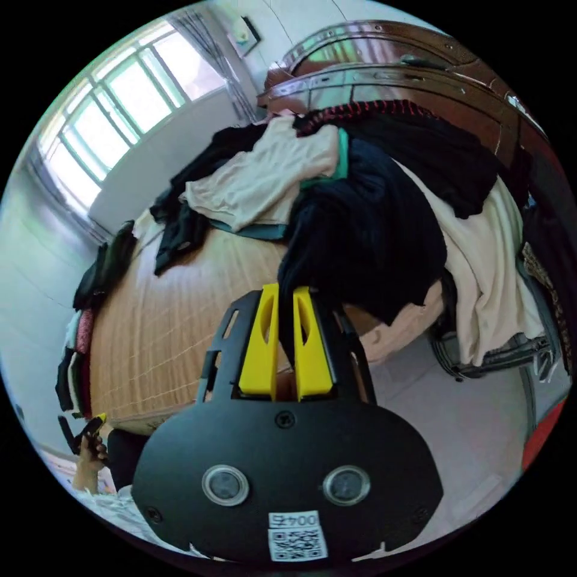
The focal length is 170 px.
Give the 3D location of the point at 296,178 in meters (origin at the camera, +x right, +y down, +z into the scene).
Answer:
(0.016, -0.242, 0.310)

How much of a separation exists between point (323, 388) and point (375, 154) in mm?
388

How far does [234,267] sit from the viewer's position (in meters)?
0.416

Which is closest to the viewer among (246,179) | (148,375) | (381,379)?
(148,375)

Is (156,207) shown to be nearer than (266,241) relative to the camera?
No

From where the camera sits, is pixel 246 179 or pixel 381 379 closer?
pixel 246 179

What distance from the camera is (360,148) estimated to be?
0.269 metres

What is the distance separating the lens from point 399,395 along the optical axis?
0.684 m

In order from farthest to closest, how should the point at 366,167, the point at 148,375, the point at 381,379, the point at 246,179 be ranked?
the point at 381,379, the point at 246,179, the point at 148,375, the point at 366,167

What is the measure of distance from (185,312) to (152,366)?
0.195 m

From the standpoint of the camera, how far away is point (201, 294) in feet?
1.365

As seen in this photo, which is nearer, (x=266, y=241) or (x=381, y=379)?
(x=266, y=241)

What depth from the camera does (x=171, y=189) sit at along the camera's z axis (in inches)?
25.00

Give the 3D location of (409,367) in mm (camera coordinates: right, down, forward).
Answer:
(655, 407, 728)

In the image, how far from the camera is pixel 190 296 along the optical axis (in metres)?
0.431

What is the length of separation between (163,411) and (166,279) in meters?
0.424

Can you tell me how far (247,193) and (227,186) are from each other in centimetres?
22.2

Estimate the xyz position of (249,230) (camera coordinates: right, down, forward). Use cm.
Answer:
(-11.0, -17.2, 43.9)

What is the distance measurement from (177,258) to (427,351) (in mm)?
1283

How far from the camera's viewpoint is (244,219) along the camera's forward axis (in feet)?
1.396

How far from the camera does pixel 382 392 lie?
28.50 inches

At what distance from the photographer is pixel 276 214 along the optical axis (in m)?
0.371

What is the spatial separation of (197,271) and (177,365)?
27.4 cm
